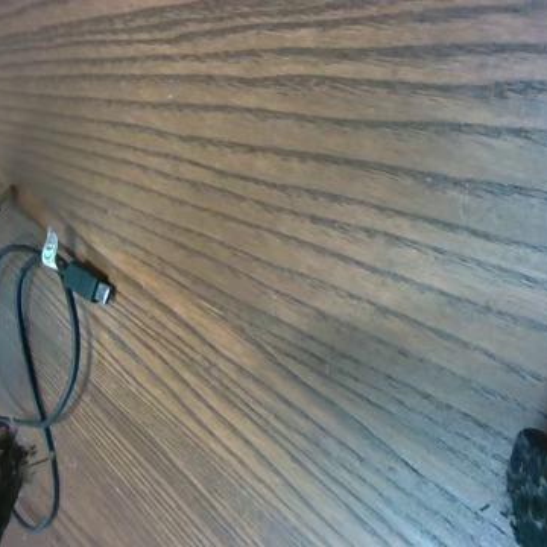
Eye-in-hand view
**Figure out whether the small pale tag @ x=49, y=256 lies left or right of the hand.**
Looks like left.

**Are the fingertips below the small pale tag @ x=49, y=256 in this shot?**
Yes.

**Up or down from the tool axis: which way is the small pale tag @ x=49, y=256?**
You'd move down.

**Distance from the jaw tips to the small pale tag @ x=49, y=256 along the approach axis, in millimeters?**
About 150 mm.

